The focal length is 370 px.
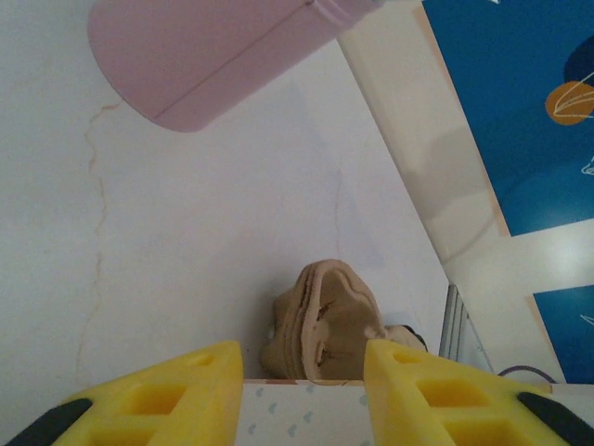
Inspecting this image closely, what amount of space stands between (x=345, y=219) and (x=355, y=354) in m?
0.175

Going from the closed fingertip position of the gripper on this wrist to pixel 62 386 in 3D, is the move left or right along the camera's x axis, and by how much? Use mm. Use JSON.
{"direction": "left", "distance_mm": 109}

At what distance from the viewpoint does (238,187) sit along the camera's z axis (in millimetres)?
297

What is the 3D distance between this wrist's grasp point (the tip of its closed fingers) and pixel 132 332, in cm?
14.1

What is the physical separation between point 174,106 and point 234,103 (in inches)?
1.64

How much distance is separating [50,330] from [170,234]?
3.35 inches

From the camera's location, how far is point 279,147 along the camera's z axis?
361 mm

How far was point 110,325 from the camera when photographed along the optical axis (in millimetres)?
190

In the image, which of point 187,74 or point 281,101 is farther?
point 281,101

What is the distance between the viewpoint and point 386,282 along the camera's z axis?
0.472 metres

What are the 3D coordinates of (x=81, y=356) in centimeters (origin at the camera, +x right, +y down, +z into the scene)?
(-10.5, 6.5, 17.5)

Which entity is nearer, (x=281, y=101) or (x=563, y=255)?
(x=281, y=101)

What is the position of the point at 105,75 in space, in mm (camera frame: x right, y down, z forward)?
(-121, -92, 227)

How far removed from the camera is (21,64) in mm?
190

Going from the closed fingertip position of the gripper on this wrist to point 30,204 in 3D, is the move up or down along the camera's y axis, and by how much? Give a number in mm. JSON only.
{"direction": "up", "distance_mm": 43}

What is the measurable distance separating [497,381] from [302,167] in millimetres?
330

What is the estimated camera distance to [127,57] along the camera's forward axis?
215mm

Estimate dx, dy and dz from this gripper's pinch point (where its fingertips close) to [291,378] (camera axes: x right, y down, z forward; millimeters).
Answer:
(-5, 65, 140)

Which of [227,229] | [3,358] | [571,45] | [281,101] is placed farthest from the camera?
[571,45]

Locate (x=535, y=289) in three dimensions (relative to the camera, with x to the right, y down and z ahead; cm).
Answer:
(43.8, 12.3, 66.7)

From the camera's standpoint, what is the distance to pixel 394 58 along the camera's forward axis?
59.2 cm

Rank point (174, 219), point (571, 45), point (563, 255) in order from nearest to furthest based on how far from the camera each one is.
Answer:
point (174, 219) → point (571, 45) → point (563, 255)

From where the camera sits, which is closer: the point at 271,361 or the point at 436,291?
the point at 271,361

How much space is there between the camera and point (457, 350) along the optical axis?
2.049 ft

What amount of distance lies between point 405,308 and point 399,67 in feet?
1.265

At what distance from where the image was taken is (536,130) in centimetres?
55.6

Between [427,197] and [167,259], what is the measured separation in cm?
55.3
